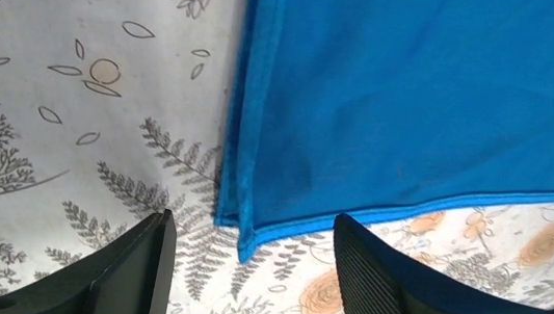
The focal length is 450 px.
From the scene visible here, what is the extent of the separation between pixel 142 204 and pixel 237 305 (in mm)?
79

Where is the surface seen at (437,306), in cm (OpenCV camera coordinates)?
(2.5, 2.3, 7.1)

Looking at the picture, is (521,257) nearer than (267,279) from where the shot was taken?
No

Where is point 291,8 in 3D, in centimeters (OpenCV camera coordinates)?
(0.4, -4.0, 12.3)

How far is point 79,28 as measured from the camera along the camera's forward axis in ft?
0.351

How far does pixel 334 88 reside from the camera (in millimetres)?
146

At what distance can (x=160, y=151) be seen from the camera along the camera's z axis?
0.448ft

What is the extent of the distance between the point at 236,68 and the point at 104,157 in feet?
0.155

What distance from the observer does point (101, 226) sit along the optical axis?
146mm

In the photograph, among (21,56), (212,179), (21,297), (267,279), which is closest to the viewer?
(21,297)

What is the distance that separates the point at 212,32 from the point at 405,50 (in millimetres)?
65

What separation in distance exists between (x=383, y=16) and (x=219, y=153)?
2.59 inches

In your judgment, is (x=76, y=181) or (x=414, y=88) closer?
(x=76, y=181)

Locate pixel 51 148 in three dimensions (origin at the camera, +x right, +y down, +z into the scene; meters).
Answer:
(-0.064, -0.002, 0.123)

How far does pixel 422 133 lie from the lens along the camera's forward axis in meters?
0.174

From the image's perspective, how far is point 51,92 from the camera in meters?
0.113

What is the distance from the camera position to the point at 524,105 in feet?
0.611

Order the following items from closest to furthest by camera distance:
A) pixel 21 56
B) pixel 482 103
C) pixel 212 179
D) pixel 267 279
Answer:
1. pixel 21 56
2. pixel 212 179
3. pixel 482 103
4. pixel 267 279

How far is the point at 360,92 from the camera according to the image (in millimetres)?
151

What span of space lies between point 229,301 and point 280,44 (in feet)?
0.396

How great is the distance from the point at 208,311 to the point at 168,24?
13.1 cm

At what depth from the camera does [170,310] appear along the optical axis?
0.187 meters
